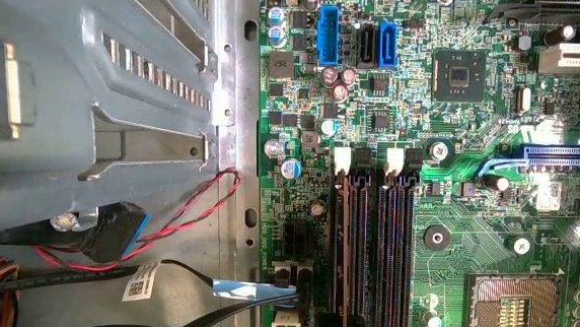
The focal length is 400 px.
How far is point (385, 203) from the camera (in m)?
0.17
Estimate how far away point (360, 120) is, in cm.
17.4
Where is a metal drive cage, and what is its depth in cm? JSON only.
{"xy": [111, 87], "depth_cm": 7.9}
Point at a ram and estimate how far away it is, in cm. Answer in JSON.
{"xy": [343, 249], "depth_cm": 16.9}
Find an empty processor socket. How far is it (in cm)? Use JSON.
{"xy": [508, 316], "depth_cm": 18.6}
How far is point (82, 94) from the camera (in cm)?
6.7
